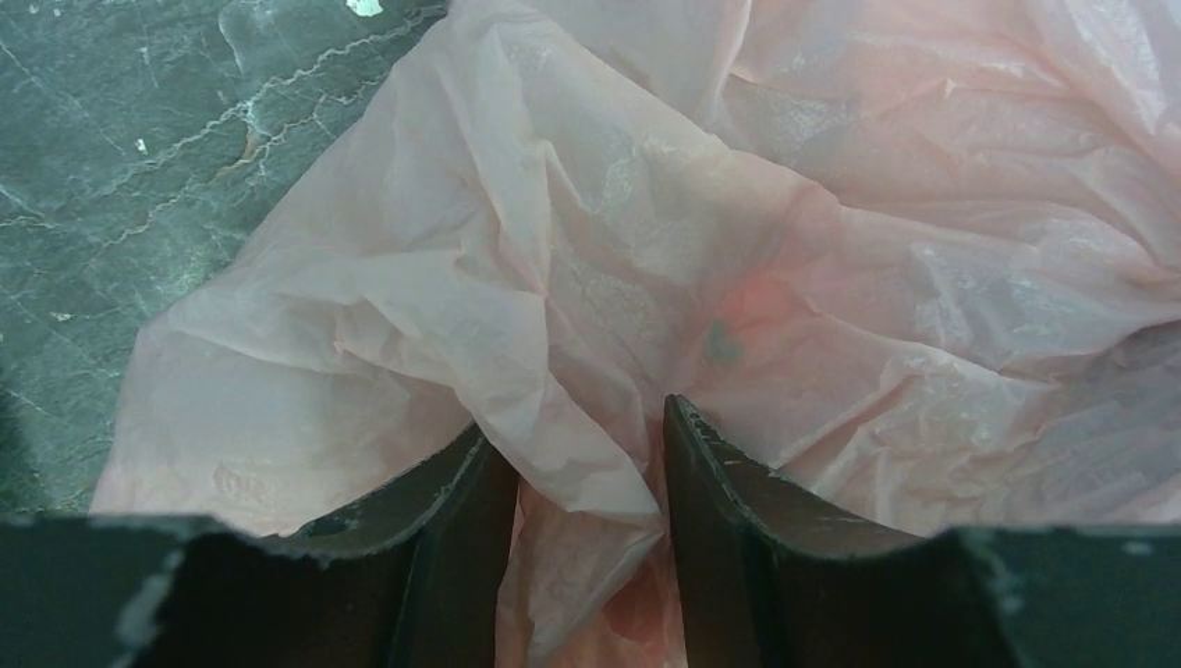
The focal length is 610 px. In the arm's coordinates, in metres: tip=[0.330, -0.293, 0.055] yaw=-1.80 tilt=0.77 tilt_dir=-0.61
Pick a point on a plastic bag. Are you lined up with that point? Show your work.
Plastic bag: at (557, 251)
Spot straight below the gripper: (592, 410)
Error right in the picture ≈ -0.011 m
Error up in the picture ≈ 0.039 m
Picture right, in the arm's axes = (cos(yaw), sin(yaw)) = (cos(-1.80), sin(-1.80)) = (-0.227, -0.974)
Picture up, in the arm's axes = (-sin(yaw), cos(yaw)) = (0.974, -0.227)
Move = error right × picture right + error up × picture up = -0.011 × (-0.227, -0.974) + 0.039 × (0.974, -0.227) = (0.040, 0.002) m
Goal = tip + move = (0.330, -0.293) + (0.040, 0.002) = (0.370, -0.291) m
Length of the move = √(0.040² + 0.002²) = 0.040 m
Lined up (within 0.02 m)? 0.040 ≥ 0.02, so no
